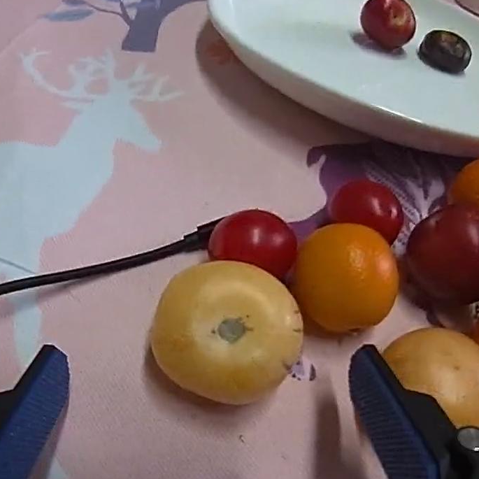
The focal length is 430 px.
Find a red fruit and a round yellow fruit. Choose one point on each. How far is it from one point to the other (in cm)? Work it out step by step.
Red fruit: pixel (363, 201), depth ≈ 15.6 cm
Round yellow fruit: pixel (227, 324), depth ≈ 11.4 cm
Gap in the image plane ≈ 6.6 cm
Depth gap = 15.6 − 11.4 = 4.2 cm
Distance = √(gap in the image plane² + depth gap²) = √(6.6² + 4.2²) = 7.8 cm
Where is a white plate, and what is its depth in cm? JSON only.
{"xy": [289, 22], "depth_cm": 28.7}
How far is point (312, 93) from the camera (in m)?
0.19
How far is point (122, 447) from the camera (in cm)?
11.7
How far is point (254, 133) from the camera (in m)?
0.21
